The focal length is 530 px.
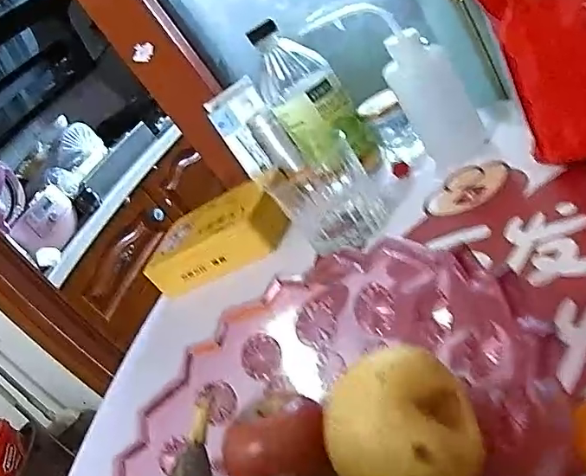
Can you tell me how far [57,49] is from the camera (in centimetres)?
208.7

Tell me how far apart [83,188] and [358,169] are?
1.255 metres

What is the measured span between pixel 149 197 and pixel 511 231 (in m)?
1.442

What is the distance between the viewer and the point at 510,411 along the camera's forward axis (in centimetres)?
19.2

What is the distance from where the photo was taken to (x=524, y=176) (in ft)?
1.302

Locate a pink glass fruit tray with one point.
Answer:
(362,318)

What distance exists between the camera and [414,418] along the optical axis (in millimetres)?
186

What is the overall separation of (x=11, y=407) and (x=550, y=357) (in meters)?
1.514

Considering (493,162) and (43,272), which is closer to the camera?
(493,162)

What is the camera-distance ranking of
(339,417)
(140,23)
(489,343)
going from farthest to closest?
(140,23) > (489,343) > (339,417)

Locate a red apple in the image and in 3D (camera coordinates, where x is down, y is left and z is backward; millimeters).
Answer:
[270,443], at (102, 14, -255)

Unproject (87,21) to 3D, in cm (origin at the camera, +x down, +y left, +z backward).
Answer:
(-100.0, 95.1, -211.5)

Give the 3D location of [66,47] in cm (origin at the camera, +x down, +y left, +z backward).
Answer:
(-89.1, 104.0, -211.8)

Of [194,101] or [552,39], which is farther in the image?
[194,101]

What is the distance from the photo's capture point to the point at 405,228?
0.439 meters

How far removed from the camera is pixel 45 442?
4.144 ft

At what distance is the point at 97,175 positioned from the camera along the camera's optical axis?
156.8cm

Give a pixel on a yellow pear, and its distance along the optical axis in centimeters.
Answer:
(402, 427), 18.3 centimeters

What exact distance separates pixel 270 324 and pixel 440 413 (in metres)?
0.163

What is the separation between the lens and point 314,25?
0.465 metres
